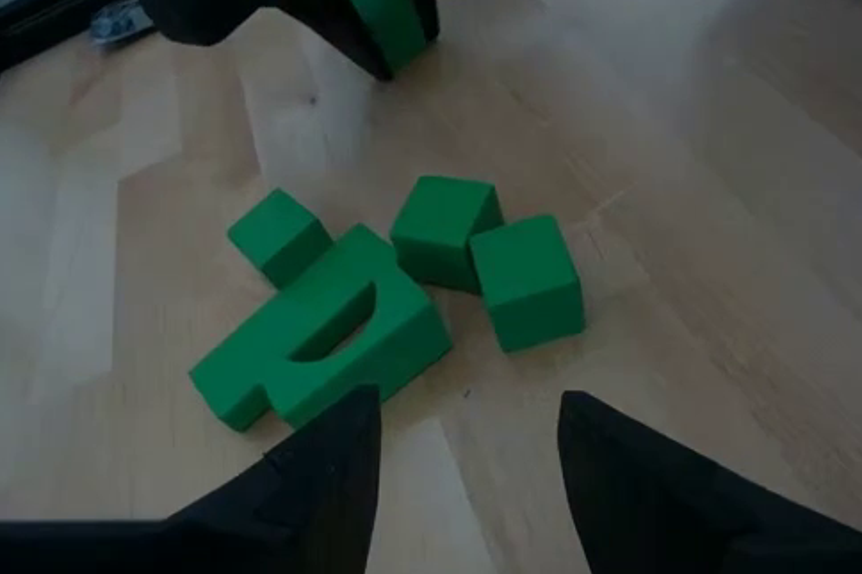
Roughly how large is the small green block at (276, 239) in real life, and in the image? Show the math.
Physical size: about 3.0 cm
Endpoints: (251, 263), (309, 210)
Size in pixels = sqrt((309 - 251)^2 + (263 - 210)^2) = 79 px
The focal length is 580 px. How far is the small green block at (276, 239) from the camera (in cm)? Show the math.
Distance from the camera = focal length * physical size / size in pixels = 580 * 3.0 / 79 = 22.0 cm
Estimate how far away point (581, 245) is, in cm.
21.8
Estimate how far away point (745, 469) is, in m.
0.161
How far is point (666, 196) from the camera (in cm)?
21.8
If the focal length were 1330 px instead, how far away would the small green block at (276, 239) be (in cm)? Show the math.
Distance from the camera = focal length * physical size / size in pixels = 1330 * 3.0 / 79 = 50.5 cm
